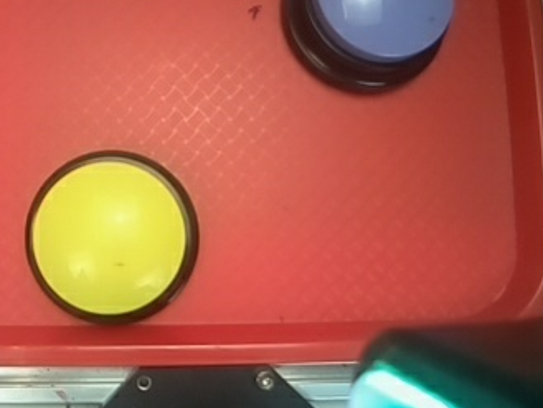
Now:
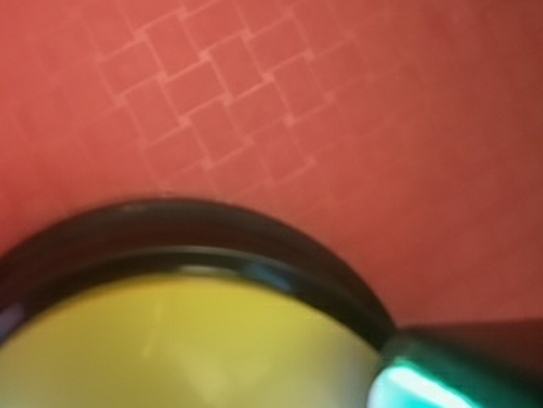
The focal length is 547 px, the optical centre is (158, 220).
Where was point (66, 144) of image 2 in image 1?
[52, 150]
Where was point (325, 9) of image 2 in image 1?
[121, 81]
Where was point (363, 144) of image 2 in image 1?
[148, 119]
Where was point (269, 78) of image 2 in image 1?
[110, 109]
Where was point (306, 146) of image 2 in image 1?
[129, 126]
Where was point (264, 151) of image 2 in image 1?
[116, 132]
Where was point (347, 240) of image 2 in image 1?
[154, 152]
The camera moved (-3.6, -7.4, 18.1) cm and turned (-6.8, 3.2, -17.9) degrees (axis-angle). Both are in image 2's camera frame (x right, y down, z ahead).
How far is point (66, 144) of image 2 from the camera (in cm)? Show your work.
Match in image 1: (52, 150)
Lens distortion: small
Corrected for the turn = (52, 150) rotated by (6.8, -3.2, 17.9) degrees = (55, 47)
Disparity in y = 47 - 144 = -97 px
Pixels from centre = 47 - 220 = -173 px
Depth = (focal length · move down - pixels from centre · move ahead) / disparity = (547 · (-7.4) - (-173) · 18.1) / (-97) = (-4047.8 - (-3131.3)) / (-97) = -916.5 / (-97) = 9.4 cm
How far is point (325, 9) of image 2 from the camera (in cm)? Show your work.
Match in image 1: (121, 81)
Lens distortion: small
Corrected for the turn = (121, 81) rotated by (6.8, -3.2, 17.9) degrees = (145, 0)
Disparity in x = 145 - 325 = -180 px
Pixels from centre = 145 - 158 = -13 px
Depth = (focal length · move right - pixels from centre · move ahead) / disparity = (547 · (-3.6) - (-13) · 18.1) / (-180) = (-1969.2 - (-235.3)) / (-180) = -1733.9 / (-180) = 9.6 cm
